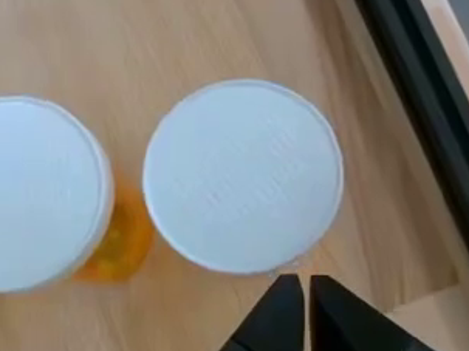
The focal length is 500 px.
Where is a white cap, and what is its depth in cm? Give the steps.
Pixel: (243, 155)
Edges: (144, 176), (342, 176)
Apparent size = 342 − 144 = 198 px
Real size ≈ 4.4 cm
Distance = focal length × real size ÷ apparent size = 500 × 4.4 ÷ 198 = 11.1 cm
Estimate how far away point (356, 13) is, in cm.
24.1
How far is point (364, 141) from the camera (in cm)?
23.0
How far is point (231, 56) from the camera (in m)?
0.188
